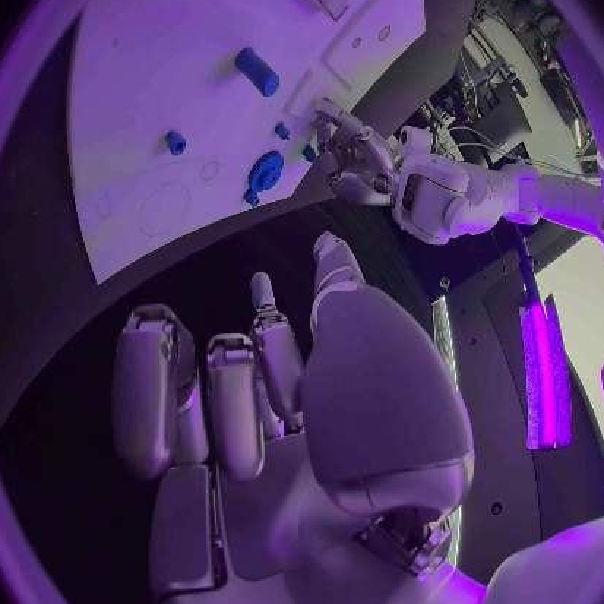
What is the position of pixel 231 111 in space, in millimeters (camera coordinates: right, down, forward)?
(-68, -144, 150)

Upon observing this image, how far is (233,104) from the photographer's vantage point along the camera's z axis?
143 mm

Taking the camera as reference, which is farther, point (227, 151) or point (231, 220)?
point (231, 220)

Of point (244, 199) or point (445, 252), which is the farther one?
point (445, 252)

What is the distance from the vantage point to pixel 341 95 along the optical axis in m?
0.229

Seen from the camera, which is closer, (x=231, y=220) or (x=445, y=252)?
(x=231, y=220)

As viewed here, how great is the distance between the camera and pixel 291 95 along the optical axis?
0.184 m

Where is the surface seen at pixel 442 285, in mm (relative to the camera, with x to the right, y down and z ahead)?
(1946, -205, 2323)

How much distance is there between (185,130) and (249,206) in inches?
8.02

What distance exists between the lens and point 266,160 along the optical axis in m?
0.247

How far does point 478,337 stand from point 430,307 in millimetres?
1083

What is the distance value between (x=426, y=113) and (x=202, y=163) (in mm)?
1761

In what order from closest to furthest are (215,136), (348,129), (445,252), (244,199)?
1. (215,136)
2. (348,129)
3. (244,199)
4. (445,252)

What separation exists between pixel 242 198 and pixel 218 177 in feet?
0.256

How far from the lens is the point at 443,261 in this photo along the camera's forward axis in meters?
2.244

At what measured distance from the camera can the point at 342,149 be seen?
25.5 cm

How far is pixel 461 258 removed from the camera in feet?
6.919

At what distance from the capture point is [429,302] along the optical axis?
8.260ft

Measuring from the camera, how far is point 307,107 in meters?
0.210

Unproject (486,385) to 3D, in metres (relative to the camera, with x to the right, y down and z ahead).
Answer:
(1.472, 0.519, 1.093)

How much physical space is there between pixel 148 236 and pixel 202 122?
0.391ft

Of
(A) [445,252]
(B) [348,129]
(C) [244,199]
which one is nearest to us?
(B) [348,129]

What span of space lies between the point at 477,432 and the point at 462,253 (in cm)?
193.9
